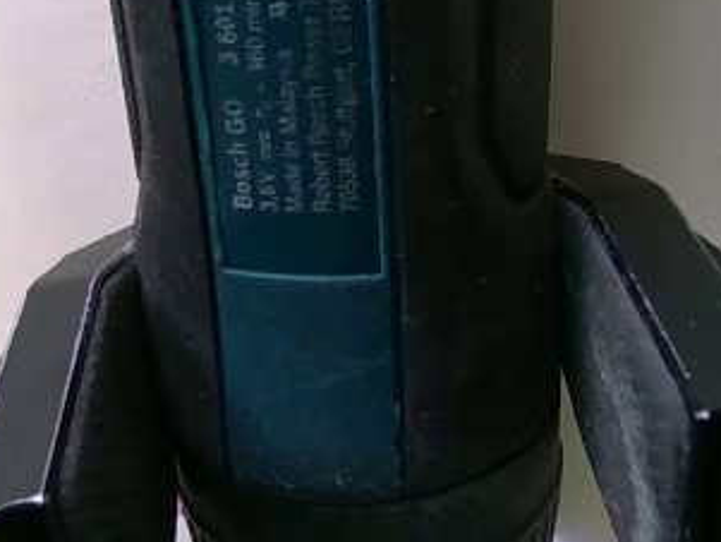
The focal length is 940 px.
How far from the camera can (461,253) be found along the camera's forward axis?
71mm

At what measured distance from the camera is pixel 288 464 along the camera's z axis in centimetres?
7.9

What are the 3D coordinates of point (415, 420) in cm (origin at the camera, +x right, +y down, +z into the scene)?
(0.4, 1.2, 7.7)

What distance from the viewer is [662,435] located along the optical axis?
2.64 inches

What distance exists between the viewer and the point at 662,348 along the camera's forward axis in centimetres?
6.5

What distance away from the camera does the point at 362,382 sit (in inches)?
2.94

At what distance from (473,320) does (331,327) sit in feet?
0.036

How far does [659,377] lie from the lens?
0.066 meters

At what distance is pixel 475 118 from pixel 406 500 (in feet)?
0.107

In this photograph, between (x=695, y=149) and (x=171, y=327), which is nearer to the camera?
(x=171, y=327)

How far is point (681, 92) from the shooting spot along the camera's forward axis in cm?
9.5

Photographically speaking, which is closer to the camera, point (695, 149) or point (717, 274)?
point (717, 274)

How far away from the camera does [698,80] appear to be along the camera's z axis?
0.307ft

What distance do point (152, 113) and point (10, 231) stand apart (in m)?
0.061

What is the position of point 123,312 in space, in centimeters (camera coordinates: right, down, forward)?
(-1.9, 0.3, 7.6)

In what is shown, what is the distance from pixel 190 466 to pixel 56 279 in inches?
0.80

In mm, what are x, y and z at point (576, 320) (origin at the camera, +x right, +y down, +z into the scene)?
(18, 4, 82)

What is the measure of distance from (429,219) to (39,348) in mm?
31

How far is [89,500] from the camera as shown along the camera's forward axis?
0.213 feet

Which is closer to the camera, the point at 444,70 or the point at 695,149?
the point at 444,70
